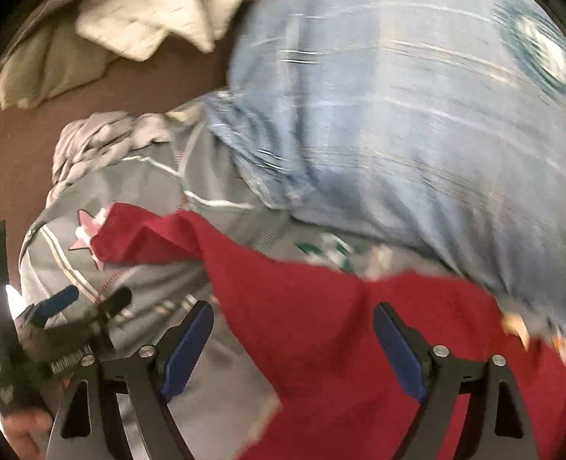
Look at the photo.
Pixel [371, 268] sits 24 cm from the camera.
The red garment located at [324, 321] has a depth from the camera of 16 cm.
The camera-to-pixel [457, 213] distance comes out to 19 cm.
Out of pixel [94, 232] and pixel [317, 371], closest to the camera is pixel [317, 371].
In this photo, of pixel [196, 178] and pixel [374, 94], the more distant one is pixel [196, 178].
